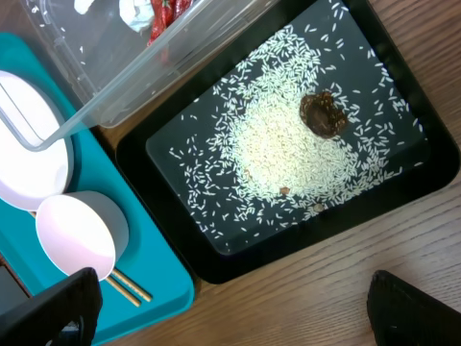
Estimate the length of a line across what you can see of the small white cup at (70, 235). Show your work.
True size ≈ 12.0 cm
Edges: (37, 235), (128, 235)
Apparent size = 128 - 37 = 91 px
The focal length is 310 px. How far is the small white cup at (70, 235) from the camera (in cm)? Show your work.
Depth = focal length * true size / apparent size = 310 * 12.0 / 91 = 40.9 cm
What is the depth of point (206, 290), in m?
0.399
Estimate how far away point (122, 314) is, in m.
0.466
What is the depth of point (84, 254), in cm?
41.9
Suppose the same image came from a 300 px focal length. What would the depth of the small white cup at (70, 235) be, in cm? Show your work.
Depth = focal length * true size / apparent size = 300 * 12.0 / 91 = 39.6 cm
